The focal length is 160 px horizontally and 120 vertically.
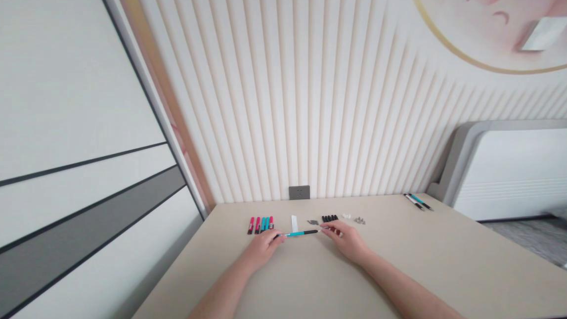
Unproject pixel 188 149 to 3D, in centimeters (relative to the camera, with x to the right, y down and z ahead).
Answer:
(-32.4, -4.3, 57.3)

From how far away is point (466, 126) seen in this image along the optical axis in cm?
53.7

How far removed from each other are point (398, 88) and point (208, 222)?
2.846ft

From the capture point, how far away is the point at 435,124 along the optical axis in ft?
1.76

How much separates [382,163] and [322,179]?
265mm

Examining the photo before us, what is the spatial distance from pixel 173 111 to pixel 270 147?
0.32 metres

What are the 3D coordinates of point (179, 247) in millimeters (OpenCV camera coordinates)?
(-334, 378, 528)

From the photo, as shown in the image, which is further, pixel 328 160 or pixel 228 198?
pixel 228 198

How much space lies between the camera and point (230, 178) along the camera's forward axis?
2.075 feet

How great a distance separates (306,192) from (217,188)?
367mm

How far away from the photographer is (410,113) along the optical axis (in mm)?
517

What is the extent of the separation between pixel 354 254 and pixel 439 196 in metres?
0.60

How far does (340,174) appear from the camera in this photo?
635 millimetres

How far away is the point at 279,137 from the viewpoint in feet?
1.82

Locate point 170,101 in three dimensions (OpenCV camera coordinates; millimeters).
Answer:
(-324, -223, 487)

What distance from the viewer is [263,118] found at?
520 mm

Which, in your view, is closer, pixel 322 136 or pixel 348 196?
pixel 322 136

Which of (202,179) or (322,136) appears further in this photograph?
(202,179)

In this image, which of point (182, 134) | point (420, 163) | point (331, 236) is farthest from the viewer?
point (420, 163)

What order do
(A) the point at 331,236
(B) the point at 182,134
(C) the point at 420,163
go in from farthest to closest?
(C) the point at 420,163 → (B) the point at 182,134 → (A) the point at 331,236

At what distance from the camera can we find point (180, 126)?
53.0cm

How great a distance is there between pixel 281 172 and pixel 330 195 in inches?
10.58

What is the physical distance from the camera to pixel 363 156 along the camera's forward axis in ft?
1.96
